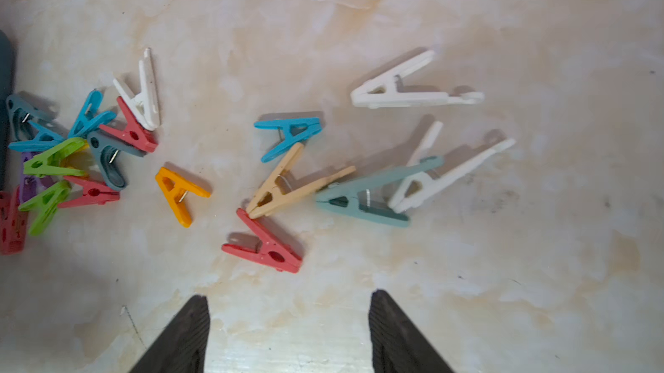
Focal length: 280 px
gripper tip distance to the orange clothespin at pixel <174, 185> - 169 millimeters
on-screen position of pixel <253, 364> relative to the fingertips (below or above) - below
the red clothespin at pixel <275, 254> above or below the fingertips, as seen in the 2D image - above
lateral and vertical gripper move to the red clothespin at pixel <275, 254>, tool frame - 13 millimeters left, 59 millimeters down
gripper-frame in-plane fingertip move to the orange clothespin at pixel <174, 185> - 98 millimeters left, 38 millimeters down
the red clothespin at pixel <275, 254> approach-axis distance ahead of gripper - 84 millimeters
